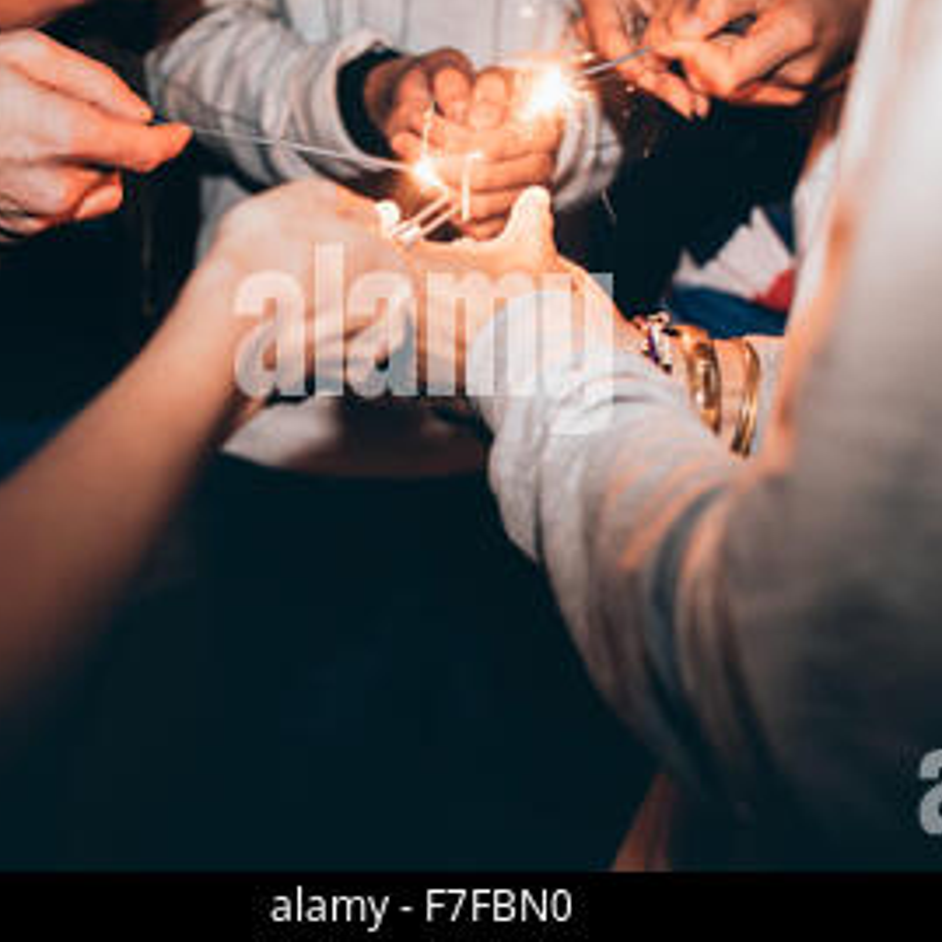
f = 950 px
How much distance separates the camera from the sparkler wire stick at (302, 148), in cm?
48.5 cm
